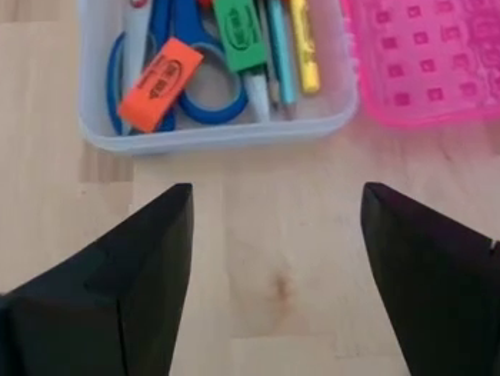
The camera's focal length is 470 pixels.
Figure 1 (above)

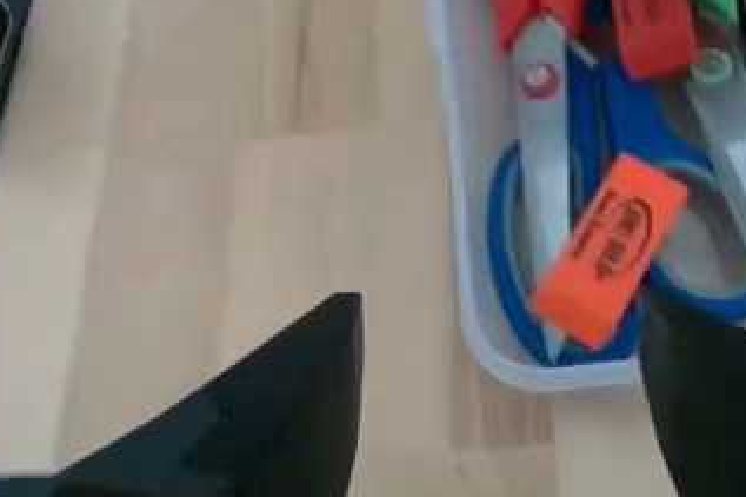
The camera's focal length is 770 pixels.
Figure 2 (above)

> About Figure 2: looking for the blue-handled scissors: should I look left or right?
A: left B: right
B
